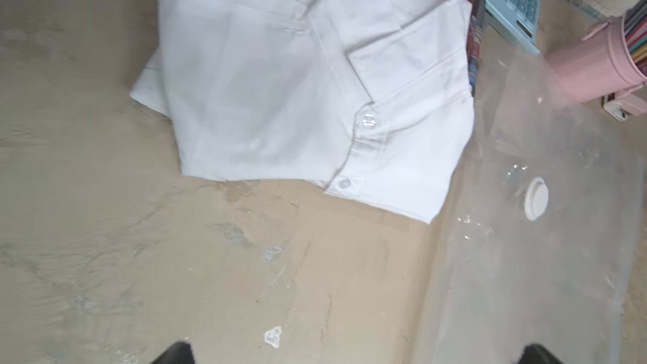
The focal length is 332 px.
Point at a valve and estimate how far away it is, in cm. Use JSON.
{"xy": [535, 197], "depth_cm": 47.2}
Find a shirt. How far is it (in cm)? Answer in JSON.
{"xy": [303, 90], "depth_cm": 28.7}
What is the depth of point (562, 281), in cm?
47.2
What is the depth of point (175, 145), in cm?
29.0
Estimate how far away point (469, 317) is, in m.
0.39
